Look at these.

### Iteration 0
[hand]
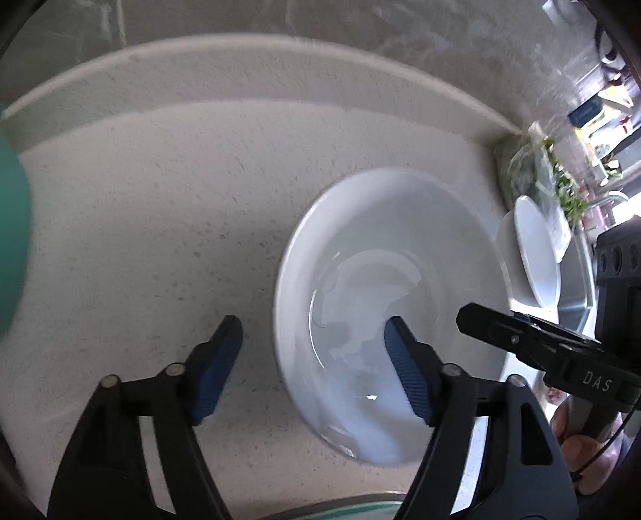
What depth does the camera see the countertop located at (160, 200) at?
6.0 inches
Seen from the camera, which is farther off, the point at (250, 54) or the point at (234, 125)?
The point at (234, 125)
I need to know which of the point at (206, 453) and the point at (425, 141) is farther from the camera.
The point at (425, 141)
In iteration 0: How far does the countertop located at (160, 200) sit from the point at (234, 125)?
3.6 inches

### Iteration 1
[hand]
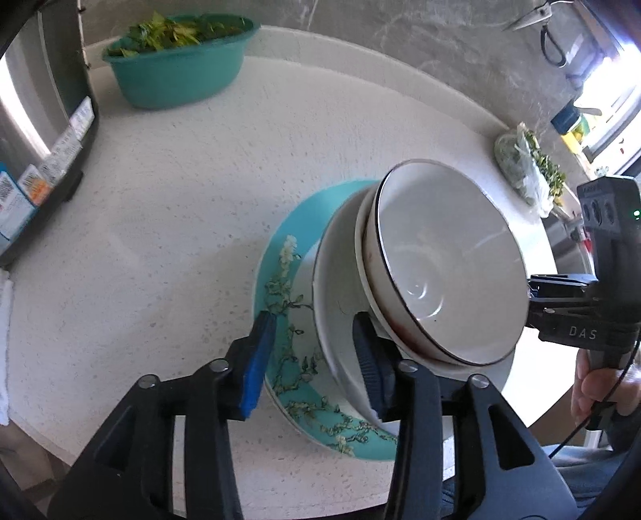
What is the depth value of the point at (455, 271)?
6.7 inches
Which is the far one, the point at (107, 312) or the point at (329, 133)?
The point at (329, 133)
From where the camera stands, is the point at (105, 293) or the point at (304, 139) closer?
The point at (105, 293)
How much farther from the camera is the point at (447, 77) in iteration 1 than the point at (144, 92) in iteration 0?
9.8 inches
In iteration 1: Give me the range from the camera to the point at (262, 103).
10.4 inches
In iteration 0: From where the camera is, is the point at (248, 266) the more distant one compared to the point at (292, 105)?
No
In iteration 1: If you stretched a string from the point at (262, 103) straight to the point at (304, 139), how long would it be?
3.3 inches
